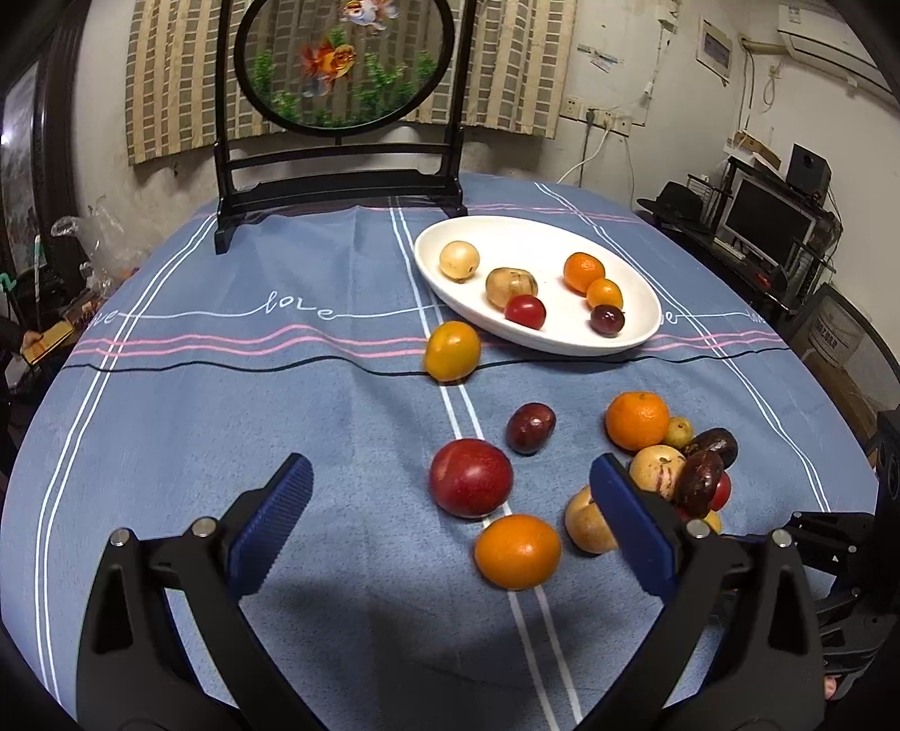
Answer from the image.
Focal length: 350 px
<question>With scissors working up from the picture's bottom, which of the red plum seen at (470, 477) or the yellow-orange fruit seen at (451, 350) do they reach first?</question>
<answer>the red plum</answer>
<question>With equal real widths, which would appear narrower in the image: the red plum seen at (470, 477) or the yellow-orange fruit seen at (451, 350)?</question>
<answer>the yellow-orange fruit</answer>
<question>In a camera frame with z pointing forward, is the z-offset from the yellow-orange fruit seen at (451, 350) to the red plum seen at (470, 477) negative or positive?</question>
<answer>negative</answer>
